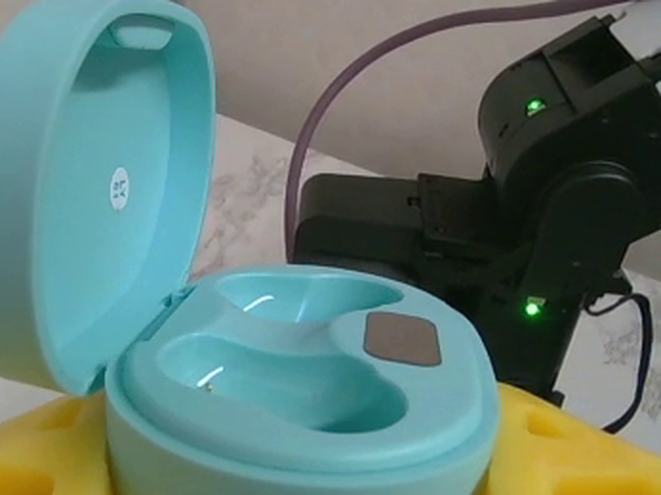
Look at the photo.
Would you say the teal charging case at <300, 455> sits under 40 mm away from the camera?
no
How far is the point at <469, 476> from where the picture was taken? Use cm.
It's roughly 6.7 cm from the lens.
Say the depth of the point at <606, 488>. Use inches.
The depth is 2.7 in.
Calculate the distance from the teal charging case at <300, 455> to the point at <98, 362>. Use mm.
My estimate is 30 mm.
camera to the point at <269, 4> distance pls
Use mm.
That's 821 mm.
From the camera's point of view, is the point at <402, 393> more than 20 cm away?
no
